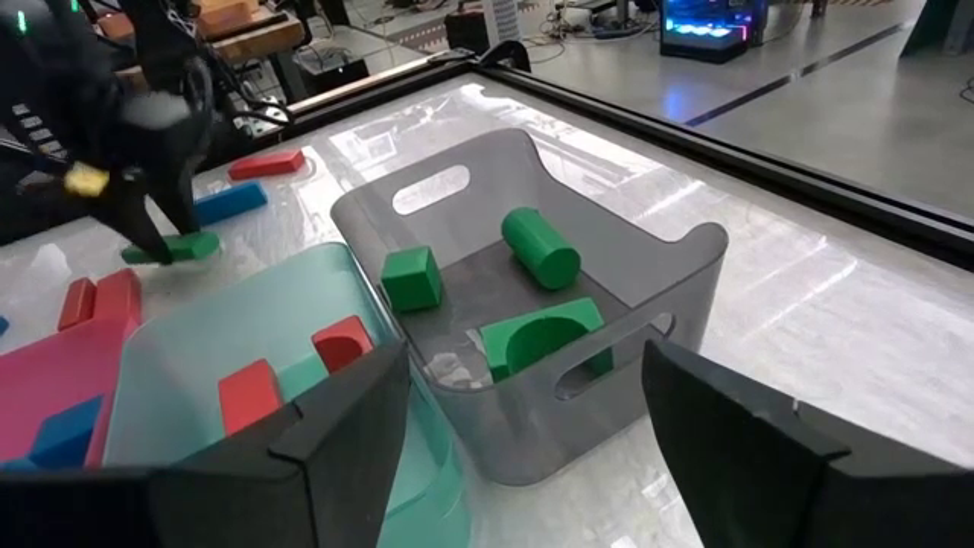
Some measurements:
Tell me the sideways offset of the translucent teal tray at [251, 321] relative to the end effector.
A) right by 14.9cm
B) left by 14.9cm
B)
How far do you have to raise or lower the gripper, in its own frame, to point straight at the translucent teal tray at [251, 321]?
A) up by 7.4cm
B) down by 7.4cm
B)
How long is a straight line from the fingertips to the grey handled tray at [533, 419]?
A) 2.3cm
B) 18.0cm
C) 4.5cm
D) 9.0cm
D)
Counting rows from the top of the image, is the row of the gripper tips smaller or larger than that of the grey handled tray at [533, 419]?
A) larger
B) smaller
B)
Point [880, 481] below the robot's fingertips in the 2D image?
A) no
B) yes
B)
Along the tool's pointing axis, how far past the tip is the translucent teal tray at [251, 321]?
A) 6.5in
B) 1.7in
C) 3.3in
A)
